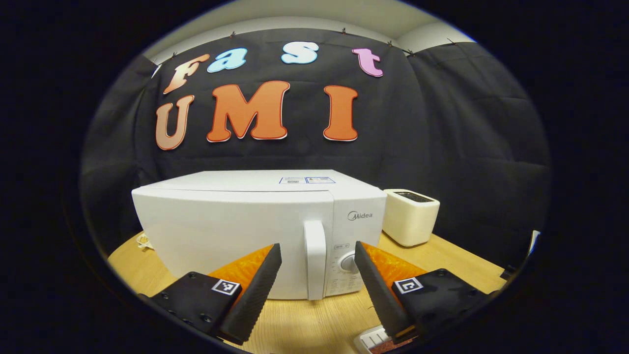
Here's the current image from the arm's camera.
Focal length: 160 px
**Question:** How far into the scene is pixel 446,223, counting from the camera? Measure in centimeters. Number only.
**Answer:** 63

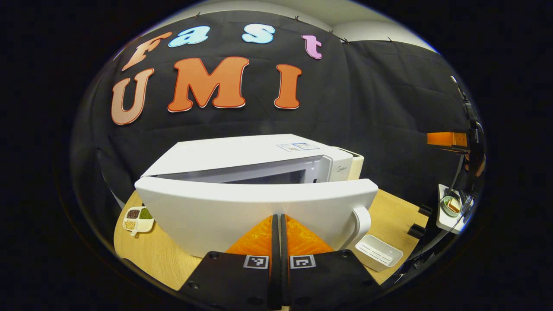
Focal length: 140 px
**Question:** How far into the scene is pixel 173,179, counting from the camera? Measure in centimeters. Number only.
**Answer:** 16

